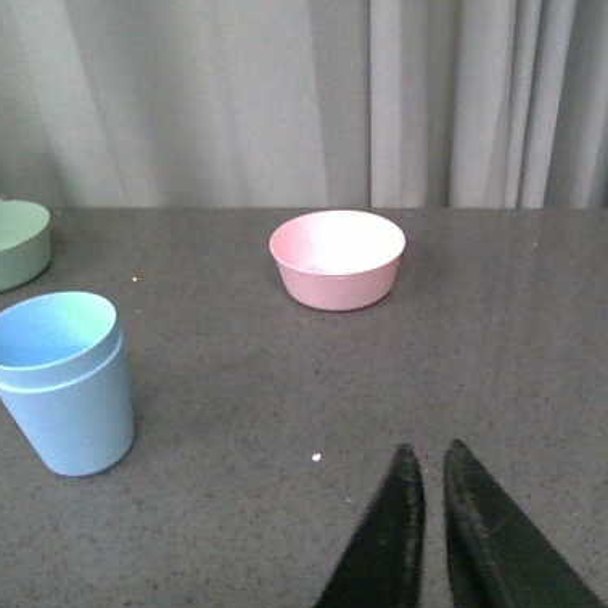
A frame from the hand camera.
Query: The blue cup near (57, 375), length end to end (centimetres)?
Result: Somewhere around 11.4 cm.
